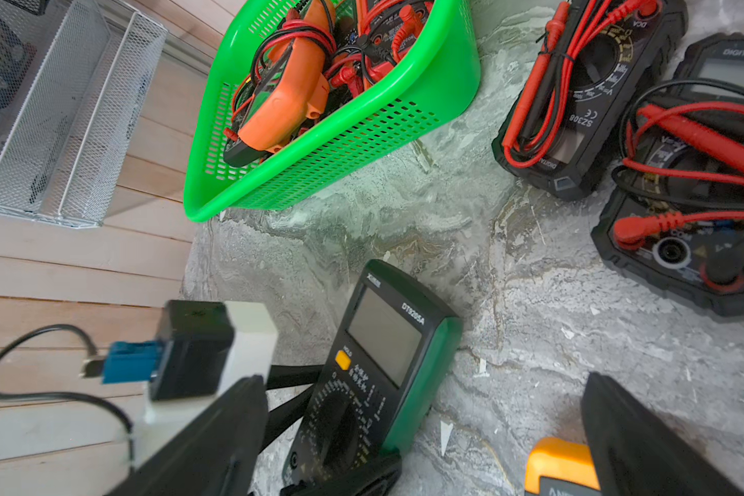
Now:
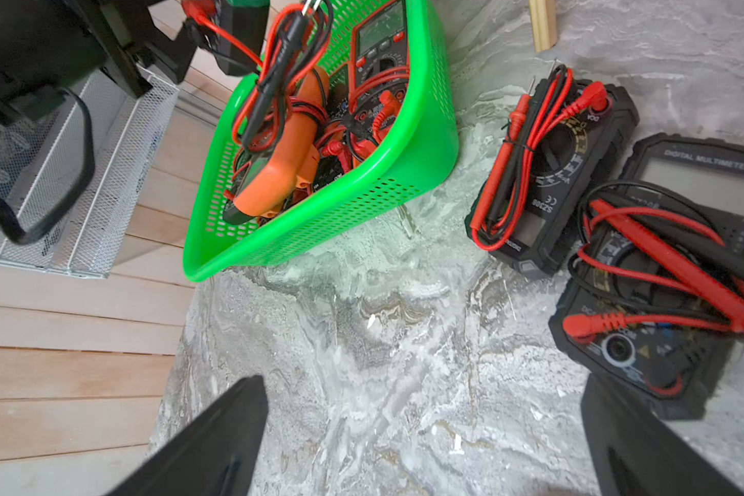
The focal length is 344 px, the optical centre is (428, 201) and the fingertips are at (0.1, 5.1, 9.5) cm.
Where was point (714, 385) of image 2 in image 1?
out of view
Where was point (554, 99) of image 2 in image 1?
[600, 2]
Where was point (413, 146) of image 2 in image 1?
[436, 65]
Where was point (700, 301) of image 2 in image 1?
out of view
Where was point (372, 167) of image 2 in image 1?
[392, 84]
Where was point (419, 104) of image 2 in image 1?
[446, 17]
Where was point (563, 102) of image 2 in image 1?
[609, 6]
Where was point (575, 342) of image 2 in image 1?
[622, 248]
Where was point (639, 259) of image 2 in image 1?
[693, 163]
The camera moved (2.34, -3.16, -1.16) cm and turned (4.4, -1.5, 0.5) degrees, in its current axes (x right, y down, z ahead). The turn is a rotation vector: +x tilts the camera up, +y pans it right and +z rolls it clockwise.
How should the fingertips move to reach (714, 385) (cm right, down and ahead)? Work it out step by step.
Same point in image 1: out of view, so can't triangulate
Depth by eye ≈ 13.4 cm
Right of the camera ≈ 11.2 cm
Down from the camera ≈ 6.7 cm
From the fingertips = (right, down, depth) − fingertips = (11.2, 6.7, 13.4) − (0.1, 5.1, 9.5) = (11.1, 1.6, 3.9) cm
Between the fingers? no
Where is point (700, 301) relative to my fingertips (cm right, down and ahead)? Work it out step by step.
Same point in image 1: out of view, so can't triangulate
Depth by eye ≈ 14.3 cm
Right of the camera ≈ 11.4 cm
Down from the camera ≈ 3.9 cm
From the fingertips = (right, down, depth) − fingertips = (11.4, 3.9, 14.3) − (0.1, 5.1, 9.5) = (11.3, -1.2, 4.8) cm
Between the fingers? no
